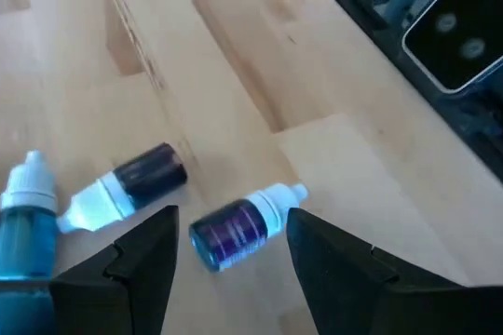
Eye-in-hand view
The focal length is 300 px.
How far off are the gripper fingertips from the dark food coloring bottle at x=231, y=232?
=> 0.8 centimeters.
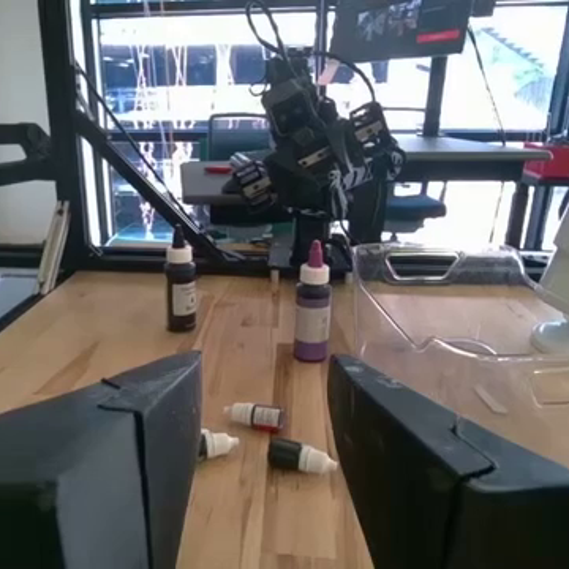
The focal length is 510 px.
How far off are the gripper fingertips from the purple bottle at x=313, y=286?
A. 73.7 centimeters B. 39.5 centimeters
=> B
